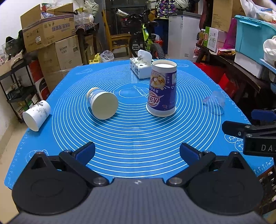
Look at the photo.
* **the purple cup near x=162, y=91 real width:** 0.06 m
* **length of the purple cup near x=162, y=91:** 0.14 m
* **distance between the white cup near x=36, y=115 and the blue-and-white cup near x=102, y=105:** 0.19 m
